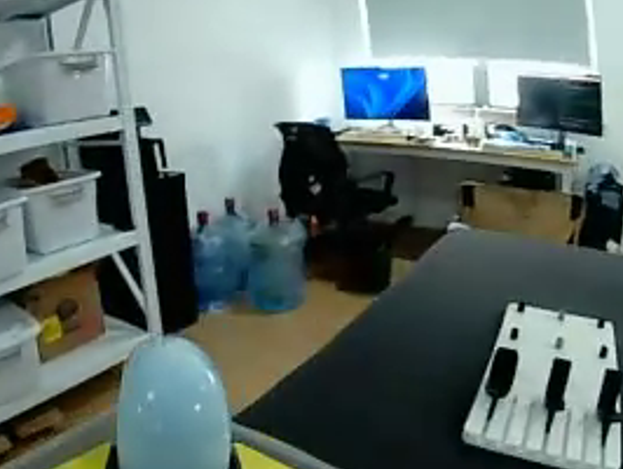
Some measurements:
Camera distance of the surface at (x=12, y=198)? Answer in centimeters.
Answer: around 123.9 cm
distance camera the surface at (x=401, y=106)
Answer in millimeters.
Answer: around 3027 mm
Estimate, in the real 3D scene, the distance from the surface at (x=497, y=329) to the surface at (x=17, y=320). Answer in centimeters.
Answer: around 141.5 cm
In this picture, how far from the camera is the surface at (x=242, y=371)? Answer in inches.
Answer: around 72.1 in
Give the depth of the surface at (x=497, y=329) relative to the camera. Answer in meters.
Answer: around 0.599 m
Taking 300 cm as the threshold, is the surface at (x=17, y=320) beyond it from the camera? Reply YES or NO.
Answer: NO
